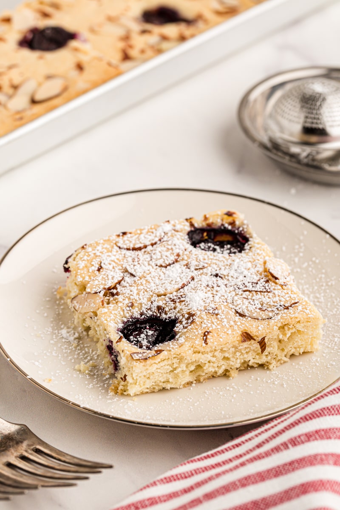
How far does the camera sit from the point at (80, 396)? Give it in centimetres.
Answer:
30.0
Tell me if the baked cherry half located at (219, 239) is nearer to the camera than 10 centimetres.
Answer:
No.
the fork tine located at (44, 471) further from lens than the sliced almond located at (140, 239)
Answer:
No.
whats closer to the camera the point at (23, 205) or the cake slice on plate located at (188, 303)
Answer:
cake slice on plate located at (188, 303)
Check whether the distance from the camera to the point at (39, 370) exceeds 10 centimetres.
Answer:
Yes.
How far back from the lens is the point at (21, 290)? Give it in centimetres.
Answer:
34.2
